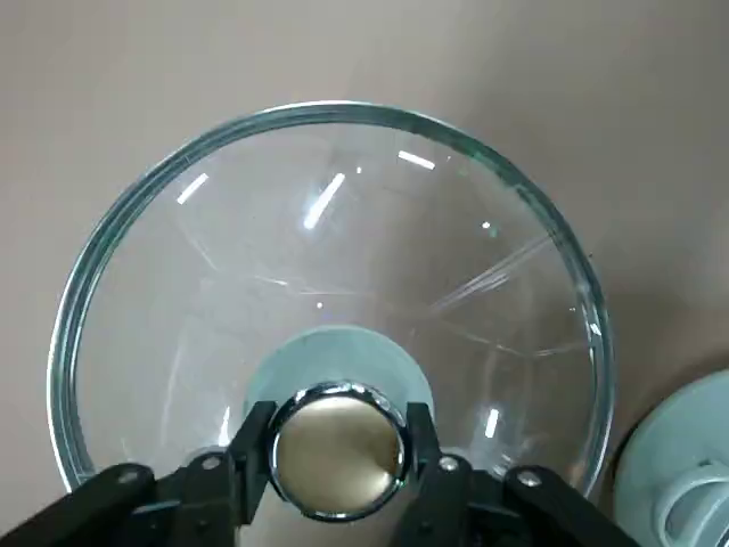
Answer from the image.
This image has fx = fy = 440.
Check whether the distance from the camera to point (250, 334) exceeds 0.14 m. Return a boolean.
True
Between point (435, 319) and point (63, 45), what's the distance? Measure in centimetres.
39.1
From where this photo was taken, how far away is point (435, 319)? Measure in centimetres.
29.4
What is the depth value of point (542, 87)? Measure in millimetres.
363
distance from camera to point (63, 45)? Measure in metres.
0.377
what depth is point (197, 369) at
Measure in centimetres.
21.7
